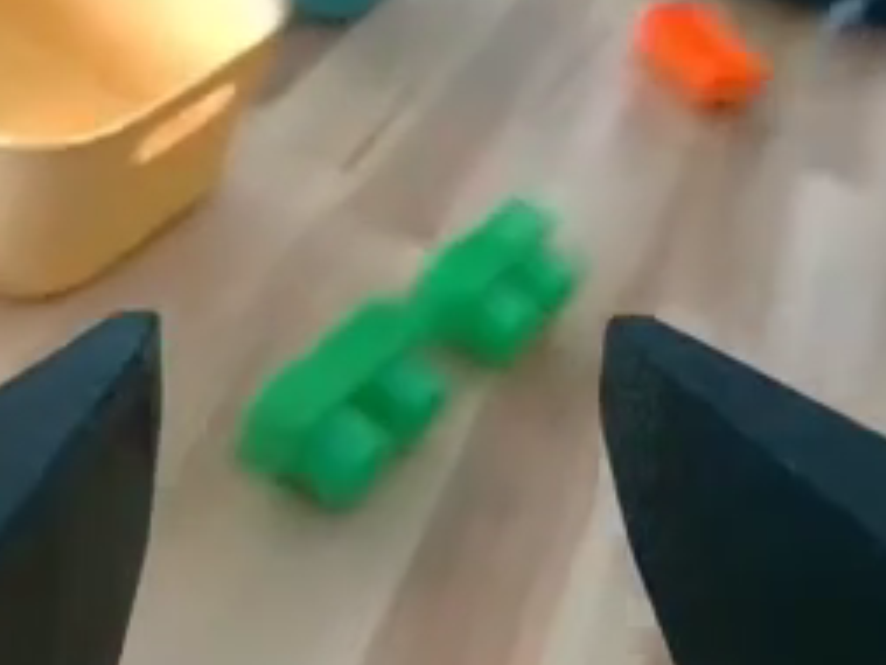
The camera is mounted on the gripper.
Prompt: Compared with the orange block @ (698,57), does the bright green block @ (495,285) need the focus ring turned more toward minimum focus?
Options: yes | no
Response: yes

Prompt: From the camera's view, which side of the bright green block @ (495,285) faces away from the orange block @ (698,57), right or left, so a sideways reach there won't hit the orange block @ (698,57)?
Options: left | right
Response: left

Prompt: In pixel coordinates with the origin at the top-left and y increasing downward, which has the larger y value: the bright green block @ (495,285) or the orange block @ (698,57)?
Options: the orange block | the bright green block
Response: the bright green block

